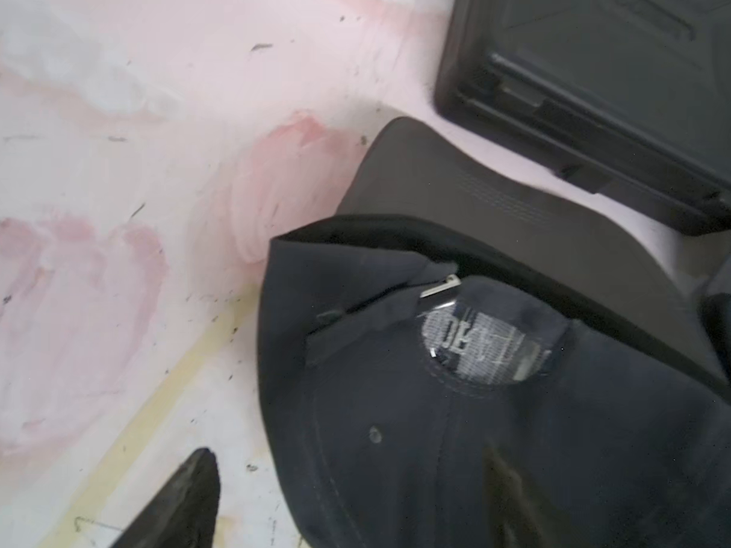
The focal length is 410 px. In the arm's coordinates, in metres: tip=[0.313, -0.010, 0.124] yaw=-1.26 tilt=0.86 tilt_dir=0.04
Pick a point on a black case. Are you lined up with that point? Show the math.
Black case: pixel (606, 65)
Spot straight below the gripper: (282, 432)
Offset right in the picture ≈ 0.167 m
Offset up in the picture ≈ 0.185 m
Picture right, in the arm's axes = (cos(yaw), sin(yaw)) = (cos(-1.26), sin(-1.26)) = (0.306, -0.952)
Picture up, in the arm's axes = (-sin(yaw), cos(yaw)) = (0.952, 0.306)
Move = offset right × picture right + offset up × picture up = 0.167 × (0.306, -0.952) + 0.185 × (0.952, 0.306) = (0.227, -0.102) m
Target = tip + move = (0.313, -0.010) + (0.227, -0.102) = (0.540, -0.112) m
Length of the move = √(0.227² + (-0.102)²) = 0.249 m
Lined up (within 0.02 m)? 0.249 ≥ 0.02, so no
